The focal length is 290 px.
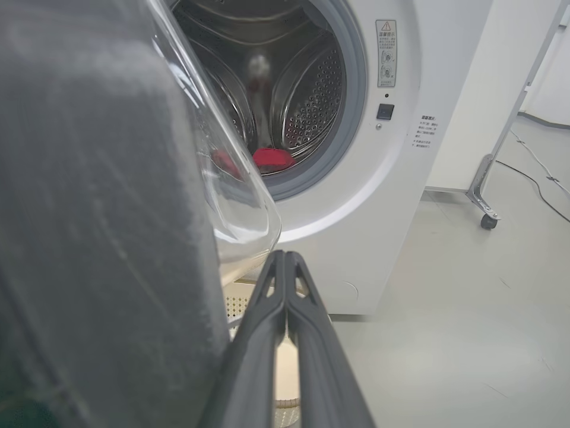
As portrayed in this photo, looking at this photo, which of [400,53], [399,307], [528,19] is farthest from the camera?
[528,19]

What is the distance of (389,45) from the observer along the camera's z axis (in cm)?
38.4

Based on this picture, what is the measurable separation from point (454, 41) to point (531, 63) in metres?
0.82

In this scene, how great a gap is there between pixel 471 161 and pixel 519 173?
2.680ft

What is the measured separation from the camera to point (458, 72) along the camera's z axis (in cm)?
38.9

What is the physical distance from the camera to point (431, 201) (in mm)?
1231

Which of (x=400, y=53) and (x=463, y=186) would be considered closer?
(x=400, y=53)

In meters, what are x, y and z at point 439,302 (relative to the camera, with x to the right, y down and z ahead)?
(0.404, 0.232, 0.748)

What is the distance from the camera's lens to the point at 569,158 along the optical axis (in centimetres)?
196.8

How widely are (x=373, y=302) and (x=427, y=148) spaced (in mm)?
348

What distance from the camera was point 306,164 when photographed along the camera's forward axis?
0.49m

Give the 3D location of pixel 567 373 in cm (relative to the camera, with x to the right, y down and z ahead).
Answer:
(62.7, 35.1, 60.2)

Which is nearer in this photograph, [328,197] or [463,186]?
[328,197]

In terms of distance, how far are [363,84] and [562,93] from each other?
3.24 meters

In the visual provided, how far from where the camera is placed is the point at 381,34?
376mm

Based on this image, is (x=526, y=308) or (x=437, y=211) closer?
(x=526, y=308)

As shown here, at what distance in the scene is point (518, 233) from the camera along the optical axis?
107.8 centimetres

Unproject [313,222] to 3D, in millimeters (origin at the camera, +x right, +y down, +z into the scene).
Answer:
(53, 16, 528)

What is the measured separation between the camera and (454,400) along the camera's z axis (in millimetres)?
535

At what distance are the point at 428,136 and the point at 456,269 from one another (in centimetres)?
60.0

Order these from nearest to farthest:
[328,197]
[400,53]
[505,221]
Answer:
[400,53], [328,197], [505,221]

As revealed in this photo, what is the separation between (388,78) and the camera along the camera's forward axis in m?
0.41

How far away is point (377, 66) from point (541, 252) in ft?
3.37
